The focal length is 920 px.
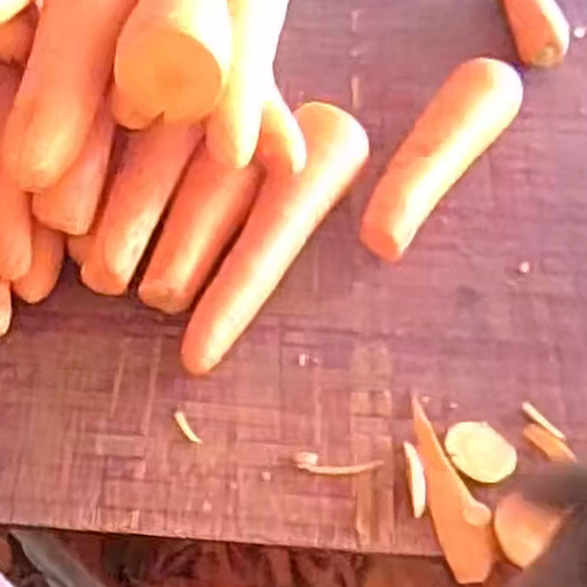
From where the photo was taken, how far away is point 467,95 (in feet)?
2.020

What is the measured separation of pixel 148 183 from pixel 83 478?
178mm

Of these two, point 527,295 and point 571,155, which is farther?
point 571,155

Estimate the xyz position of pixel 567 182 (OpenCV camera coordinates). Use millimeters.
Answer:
(187, -75, 648)

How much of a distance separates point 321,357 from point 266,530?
115 millimetres

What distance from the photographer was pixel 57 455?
49.7 cm

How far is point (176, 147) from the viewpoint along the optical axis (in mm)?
556

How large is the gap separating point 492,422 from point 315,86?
296 millimetres

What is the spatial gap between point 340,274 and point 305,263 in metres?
0.024

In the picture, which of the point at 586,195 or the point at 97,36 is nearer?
the point at 97,36

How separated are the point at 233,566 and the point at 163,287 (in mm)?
196

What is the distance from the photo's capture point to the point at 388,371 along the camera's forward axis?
54.2cm

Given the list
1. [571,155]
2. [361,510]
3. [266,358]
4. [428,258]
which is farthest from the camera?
[571,155]

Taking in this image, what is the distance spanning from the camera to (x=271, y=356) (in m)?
0.540

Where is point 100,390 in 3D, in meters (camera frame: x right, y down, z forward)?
(-0.111, 0.056, 0.523)

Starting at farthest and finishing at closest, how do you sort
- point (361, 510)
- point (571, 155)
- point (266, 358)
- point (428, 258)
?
point (571, 155), point (428, 258), point (266, 358), point (361, 510)

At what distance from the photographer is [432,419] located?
516mm

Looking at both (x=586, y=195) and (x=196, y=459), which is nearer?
(x=196, y=459)

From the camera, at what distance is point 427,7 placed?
750mm

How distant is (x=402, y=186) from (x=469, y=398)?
0.139 metres

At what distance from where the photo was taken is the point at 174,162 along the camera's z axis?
1.826 feet

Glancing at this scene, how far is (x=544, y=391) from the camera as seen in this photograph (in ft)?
1.736

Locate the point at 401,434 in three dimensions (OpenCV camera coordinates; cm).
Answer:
(5.9, 7.8, 51.0)
